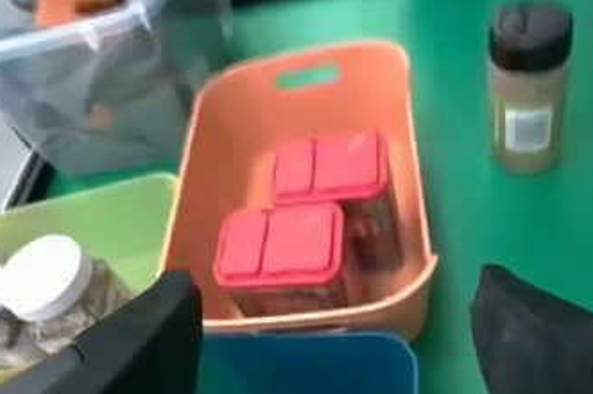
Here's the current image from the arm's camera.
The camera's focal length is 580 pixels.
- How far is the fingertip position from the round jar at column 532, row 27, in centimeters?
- 26.7cm
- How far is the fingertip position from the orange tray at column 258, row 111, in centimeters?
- 35.1cm
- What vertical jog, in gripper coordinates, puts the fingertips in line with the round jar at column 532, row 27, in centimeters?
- up by 3.5cm
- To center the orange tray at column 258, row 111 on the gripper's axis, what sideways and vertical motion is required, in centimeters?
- left by 2.9cm; down by 3.6cm
